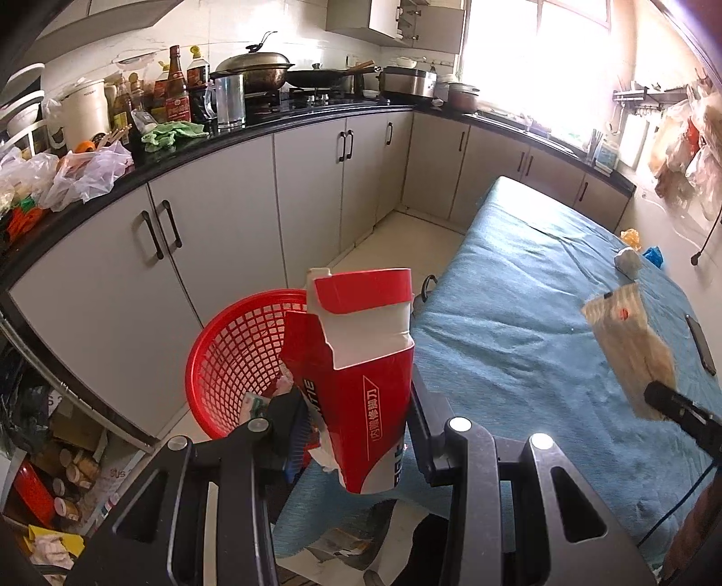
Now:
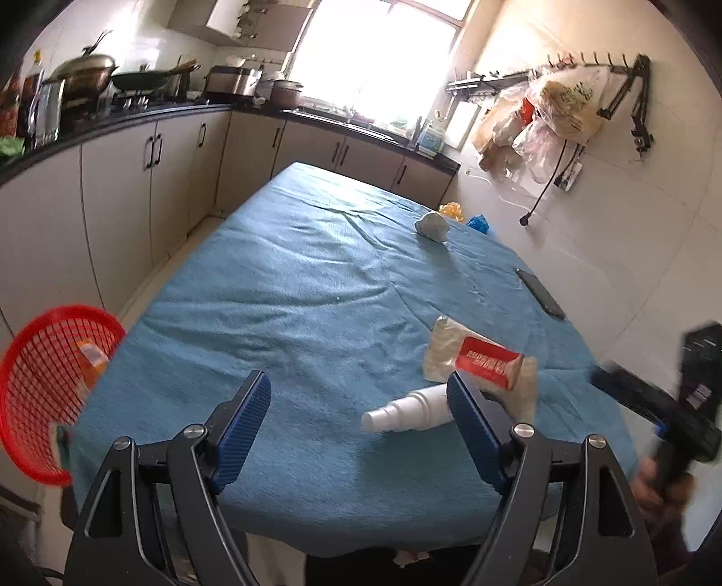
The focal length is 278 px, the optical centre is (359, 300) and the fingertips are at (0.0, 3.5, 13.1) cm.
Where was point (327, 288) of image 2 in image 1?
[564, 318]
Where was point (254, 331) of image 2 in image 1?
[519, 351]
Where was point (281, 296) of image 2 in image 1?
[534, 321]
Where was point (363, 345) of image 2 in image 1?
[589, 375]
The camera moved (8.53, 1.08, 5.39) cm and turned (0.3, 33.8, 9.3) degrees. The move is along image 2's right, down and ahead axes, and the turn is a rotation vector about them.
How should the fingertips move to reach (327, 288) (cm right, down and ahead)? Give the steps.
In image 1: (564, 318)
Lens distortion: too large to triangulate
Depth by eye ≈ 27.7 cm
Right of the camera = (x - centre x) · depth / focal length = (327 - 359) · 27.7 / 278 = -3.2 cm
Down from the camera = (y - centre y) · depth / focal length = (288 - 300) · 27.7 / 278 = -1.2 cm
From the fingertips = (right, down, depth) - fingertips = (-3.2, -1.2, 27.7) - (0.0, 3.5, 13.1) = (-3.2, -4.7, 14.6) cm
Would closing now pinch that exact spot? no
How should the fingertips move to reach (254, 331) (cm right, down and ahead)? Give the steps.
In image 1: (519, 351)
Lens distortion: too large to triangulate
Depth by eye ≈ 20.1 cm
Right of the camera ≈ -8.0 cm
Down from the camera ≈ 2.4 cm
From the fingertips = (right, down, depth) - fingertips = (-8.0, 2.4, 20.1) - (0.0, 3.5, 13.1) = (-8.0, -1.1, 7.0) cm
Would closing now pinch that exact spot? no
